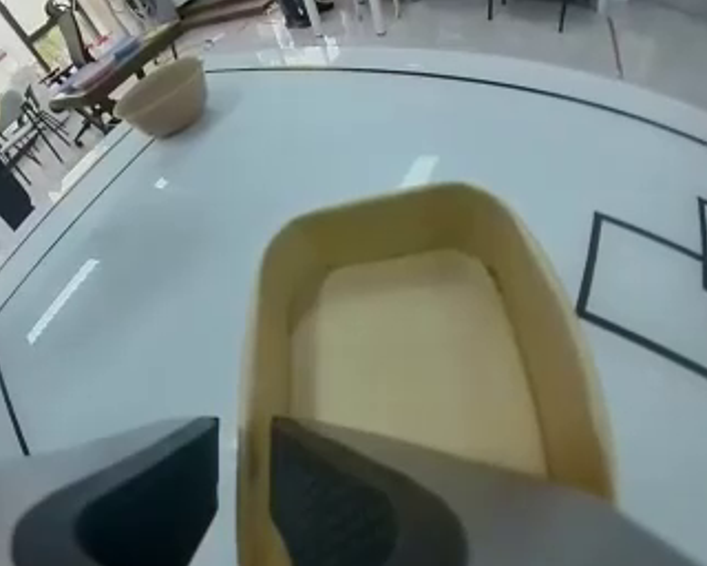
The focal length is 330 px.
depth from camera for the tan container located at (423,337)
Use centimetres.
Approximately 15.3 cm.
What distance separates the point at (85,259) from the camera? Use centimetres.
Approximately 23.2 cm.
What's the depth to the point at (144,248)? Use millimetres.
Approximately 225 mm.
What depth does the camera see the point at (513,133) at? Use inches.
Approximately 8.6 in.
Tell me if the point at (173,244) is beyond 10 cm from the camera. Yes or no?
Yes.
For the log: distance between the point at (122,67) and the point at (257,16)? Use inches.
Approximately 98.1 in.
